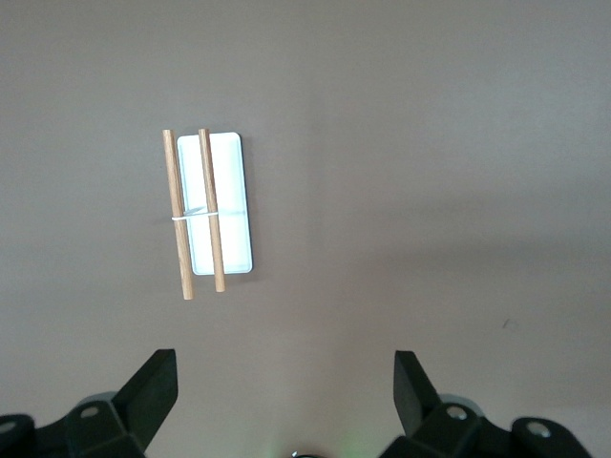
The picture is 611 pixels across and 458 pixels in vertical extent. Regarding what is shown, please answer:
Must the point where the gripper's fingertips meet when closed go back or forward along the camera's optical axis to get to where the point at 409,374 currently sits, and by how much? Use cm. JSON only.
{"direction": "back", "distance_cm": 3.6}

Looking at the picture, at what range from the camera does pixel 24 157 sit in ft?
2.112

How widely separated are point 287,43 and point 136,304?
0.532m

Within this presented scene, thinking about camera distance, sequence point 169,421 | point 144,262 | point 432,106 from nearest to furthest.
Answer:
1. point 432,106
2. point 144,262
3. point 169,421

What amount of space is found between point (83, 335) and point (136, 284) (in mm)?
151

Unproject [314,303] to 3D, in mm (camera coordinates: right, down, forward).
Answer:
(11, 128, 669)

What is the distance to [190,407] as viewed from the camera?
713 mm

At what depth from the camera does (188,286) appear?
535 millimetres

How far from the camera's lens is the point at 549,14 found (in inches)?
22.77

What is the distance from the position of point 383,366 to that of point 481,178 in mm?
379

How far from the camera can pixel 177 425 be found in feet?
2.363

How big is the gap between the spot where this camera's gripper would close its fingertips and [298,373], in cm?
56.6

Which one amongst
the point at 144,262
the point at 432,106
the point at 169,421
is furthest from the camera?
the point at 169,421

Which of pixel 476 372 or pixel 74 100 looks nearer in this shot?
pixel 74 100

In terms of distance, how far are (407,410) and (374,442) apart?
26.73 inches

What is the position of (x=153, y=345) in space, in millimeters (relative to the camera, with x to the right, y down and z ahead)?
(-293, 213, 694)

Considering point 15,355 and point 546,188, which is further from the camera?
point 15,355

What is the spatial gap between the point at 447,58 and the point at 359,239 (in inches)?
12.93

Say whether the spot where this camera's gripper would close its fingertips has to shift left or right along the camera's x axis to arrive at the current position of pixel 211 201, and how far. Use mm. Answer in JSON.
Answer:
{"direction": "left", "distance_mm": 129}

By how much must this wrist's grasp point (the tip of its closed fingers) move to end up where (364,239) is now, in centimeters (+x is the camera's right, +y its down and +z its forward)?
(10.8, -5.2, 48.3)

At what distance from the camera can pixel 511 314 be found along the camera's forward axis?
0.660m

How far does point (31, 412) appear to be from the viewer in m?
0.727

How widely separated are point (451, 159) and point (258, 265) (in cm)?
37.8

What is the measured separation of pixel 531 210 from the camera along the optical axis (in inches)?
24.77

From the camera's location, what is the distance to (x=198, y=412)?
714mm

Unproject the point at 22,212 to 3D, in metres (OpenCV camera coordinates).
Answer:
(-0.515, -0.038, 0.660)
